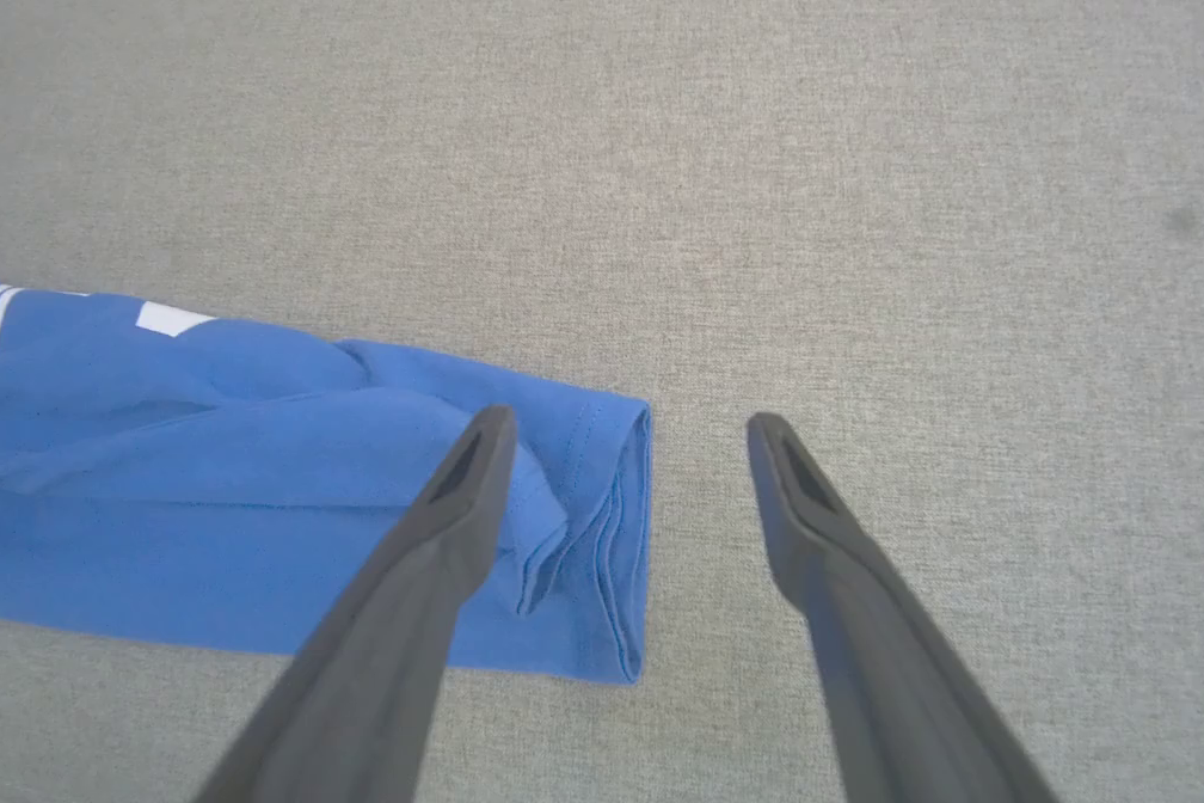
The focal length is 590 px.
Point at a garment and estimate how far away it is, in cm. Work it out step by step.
Position in the image: (154, 460)
Endpoints: (217, 647), (260, 324)
Apparent size = √((260 - 217)² + (647 - 324)²) = 326 px
Actual size ≈ 11.8 cm
Distance = focal length · actual size / apparent size = 590 · 11.8 / 326 = 21.4 cm
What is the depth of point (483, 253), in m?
0.230
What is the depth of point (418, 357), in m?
0.210
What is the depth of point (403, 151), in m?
0.250
